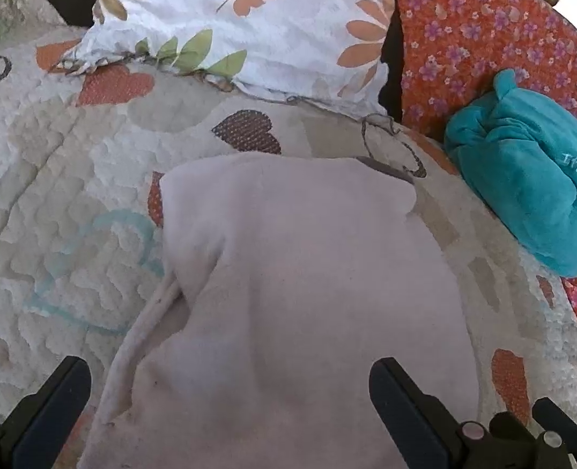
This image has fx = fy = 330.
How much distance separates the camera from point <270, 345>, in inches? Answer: 6 in.
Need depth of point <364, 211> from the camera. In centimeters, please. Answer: 25 cm.
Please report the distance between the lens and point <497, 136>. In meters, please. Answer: 0.41 m.
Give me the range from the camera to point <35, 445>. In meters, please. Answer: 0.05 m.
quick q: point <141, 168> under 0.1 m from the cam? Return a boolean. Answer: False
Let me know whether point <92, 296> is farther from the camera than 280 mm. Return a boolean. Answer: False
